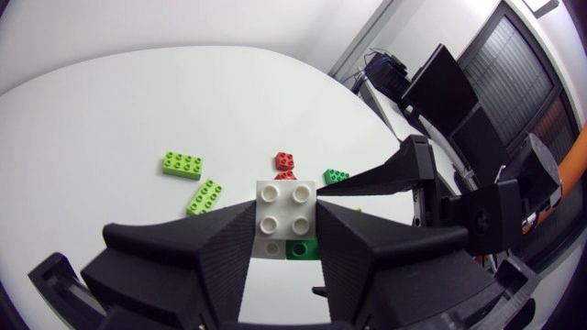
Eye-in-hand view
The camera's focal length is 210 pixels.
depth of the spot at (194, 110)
Its depth is about 40.2 cm.

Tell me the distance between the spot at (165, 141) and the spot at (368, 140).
62.4 cm or so.

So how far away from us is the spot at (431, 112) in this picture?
Somewhere near 109.4 cm.

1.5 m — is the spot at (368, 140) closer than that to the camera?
Yes

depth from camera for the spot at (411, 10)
143.8 cm or so.

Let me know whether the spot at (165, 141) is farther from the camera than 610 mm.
No

